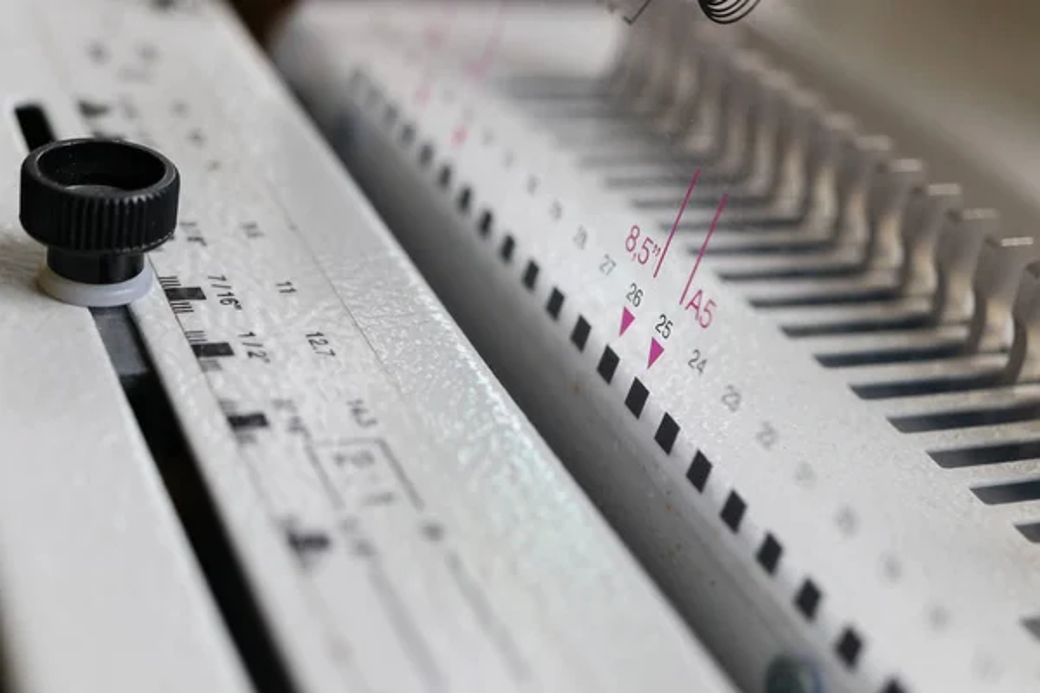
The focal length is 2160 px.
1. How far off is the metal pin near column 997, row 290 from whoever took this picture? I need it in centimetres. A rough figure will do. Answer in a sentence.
It's 36 centimeters away.
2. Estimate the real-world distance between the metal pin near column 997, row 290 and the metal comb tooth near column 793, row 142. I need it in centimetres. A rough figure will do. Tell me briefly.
About 6 centimeters.
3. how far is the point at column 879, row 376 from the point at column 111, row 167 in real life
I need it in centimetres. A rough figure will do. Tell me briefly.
Around 12 centimeters, point to point.
